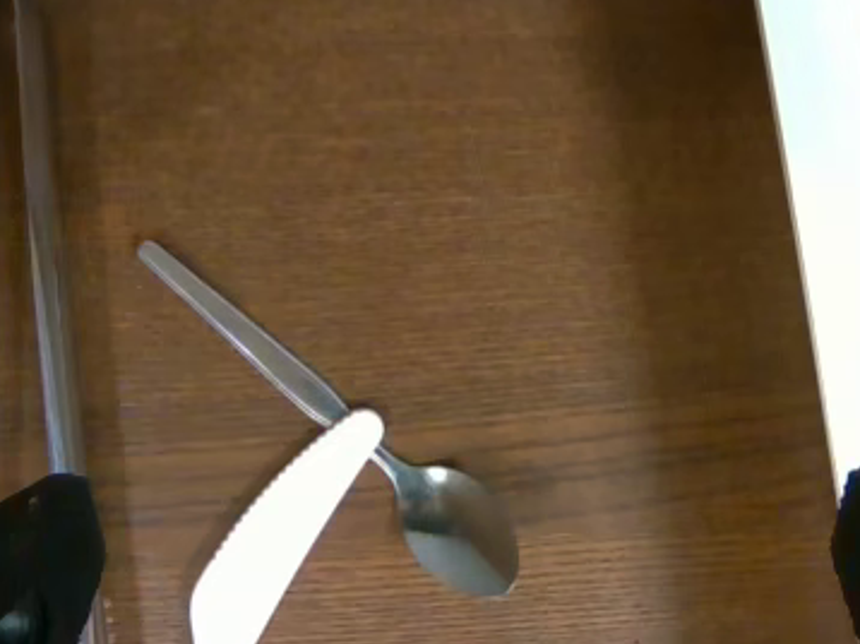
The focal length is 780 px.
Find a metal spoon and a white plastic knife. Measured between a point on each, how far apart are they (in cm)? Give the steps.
Metal spoon: pixel (457, 527), depth ~ 21.2 cm
White plastic knife: pixel (248, 573), depth ~ 21.7 cm
Offset across the image ~ 6.0 cm
Depth offset = 21.7 - 21.2 = 0.5 cm
Total distance = sqrt(offset across the image**2 + depth offset**2) = sqrt(6.0**2 + 0.5**2) = 6.0 cm
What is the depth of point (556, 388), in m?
0.230
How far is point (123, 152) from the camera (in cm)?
22.9
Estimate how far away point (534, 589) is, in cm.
22.4
